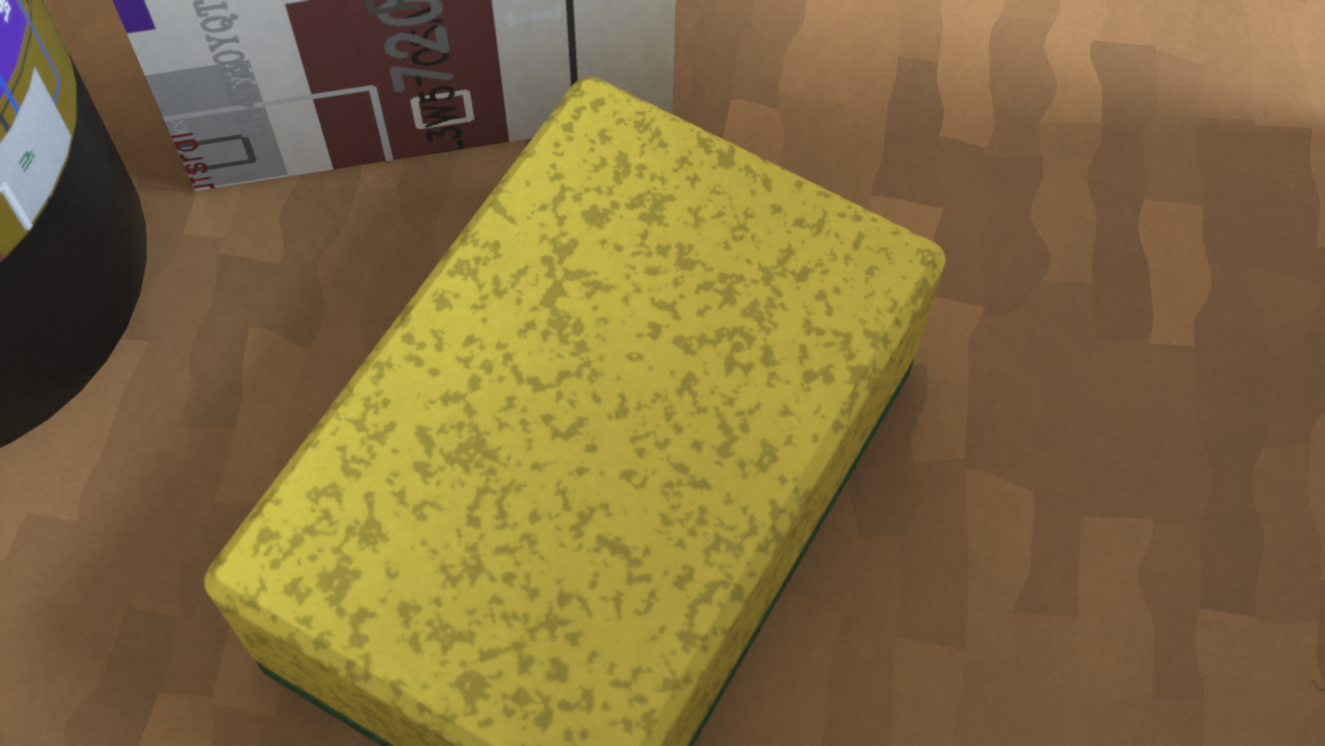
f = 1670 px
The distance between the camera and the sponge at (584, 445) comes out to 227mm.
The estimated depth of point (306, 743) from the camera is 246mm.
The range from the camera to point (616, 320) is 235mm.
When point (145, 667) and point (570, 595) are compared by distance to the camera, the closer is point (570, 595).
